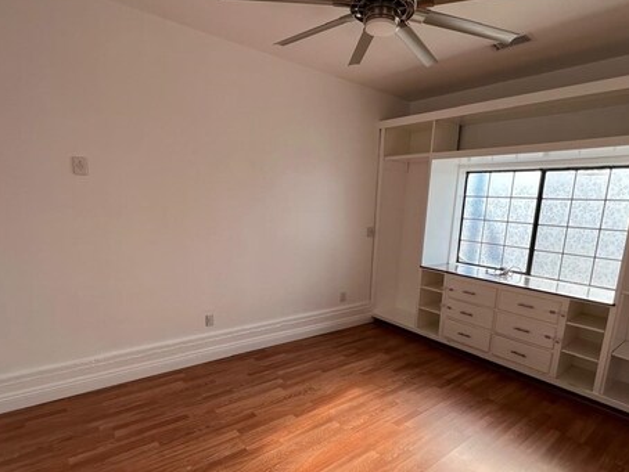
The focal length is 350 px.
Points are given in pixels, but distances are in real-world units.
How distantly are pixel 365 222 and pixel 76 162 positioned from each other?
2711 mm

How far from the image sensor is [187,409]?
93.5 inches

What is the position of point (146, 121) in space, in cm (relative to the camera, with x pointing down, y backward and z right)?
(-80, -274, -119)

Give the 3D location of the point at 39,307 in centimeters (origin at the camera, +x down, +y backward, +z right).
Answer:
(50, -245, -182)

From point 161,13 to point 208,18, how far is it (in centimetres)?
31

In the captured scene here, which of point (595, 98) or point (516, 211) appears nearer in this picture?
point (595, 98)

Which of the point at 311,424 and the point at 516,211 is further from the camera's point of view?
the point at 516,211

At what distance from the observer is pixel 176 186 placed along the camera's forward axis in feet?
9.50

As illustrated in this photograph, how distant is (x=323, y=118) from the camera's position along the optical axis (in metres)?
3.64

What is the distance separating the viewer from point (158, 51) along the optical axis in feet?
9.03

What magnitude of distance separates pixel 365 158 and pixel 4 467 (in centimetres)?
371

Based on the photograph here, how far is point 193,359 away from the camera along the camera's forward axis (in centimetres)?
302

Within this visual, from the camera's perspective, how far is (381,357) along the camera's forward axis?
3216 mm

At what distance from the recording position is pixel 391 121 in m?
3.91

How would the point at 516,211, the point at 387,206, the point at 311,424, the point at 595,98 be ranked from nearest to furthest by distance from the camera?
1. the point at 311,424
2. the point at 595,98
3. the point at 516,211
4. the point at 387,206

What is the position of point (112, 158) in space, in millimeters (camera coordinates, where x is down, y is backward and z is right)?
(-517, -2637, -1386)

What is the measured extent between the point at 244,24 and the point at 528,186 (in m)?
2.81

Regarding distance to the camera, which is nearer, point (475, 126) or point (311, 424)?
point (311, 424)

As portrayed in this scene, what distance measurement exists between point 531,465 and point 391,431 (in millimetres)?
809

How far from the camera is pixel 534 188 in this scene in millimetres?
3282

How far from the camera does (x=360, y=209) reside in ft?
13.3

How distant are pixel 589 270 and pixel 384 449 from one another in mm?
2355

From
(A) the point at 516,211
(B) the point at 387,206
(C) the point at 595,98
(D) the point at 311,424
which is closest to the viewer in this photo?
(D) the point at 311,424
